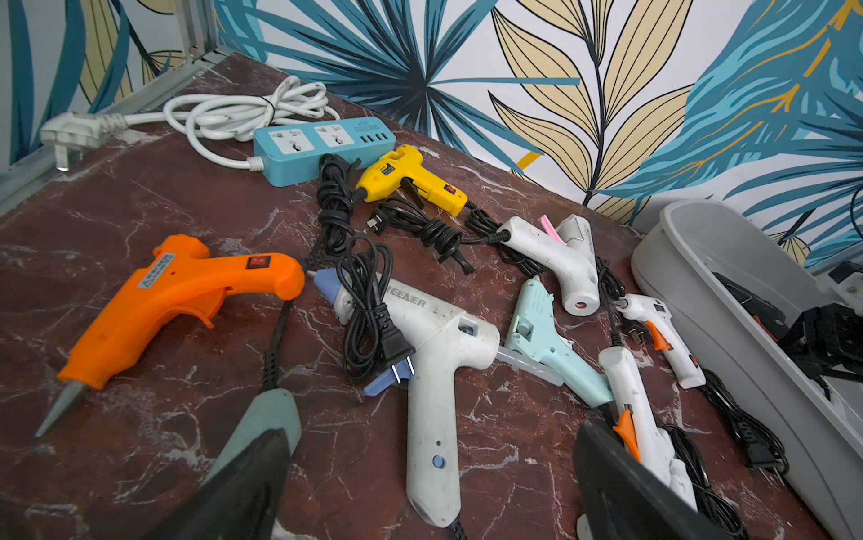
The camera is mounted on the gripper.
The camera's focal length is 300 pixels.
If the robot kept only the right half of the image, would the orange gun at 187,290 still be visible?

no

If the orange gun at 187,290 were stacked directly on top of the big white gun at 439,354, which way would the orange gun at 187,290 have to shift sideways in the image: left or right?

right

